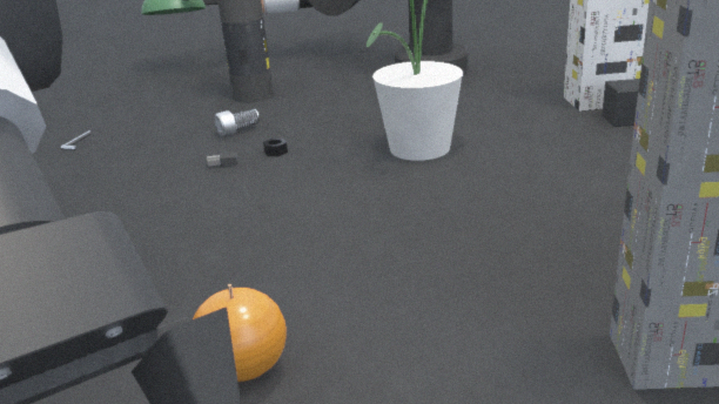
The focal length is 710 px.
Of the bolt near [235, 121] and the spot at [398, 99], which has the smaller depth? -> the spot at [398, 99]
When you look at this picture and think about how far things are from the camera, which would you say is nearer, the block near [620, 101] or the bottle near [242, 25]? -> the block
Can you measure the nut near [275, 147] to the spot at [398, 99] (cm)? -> 16.6 cm
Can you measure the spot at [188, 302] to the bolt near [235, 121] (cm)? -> 38.2 cm
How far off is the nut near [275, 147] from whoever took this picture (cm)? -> 84.6 cm
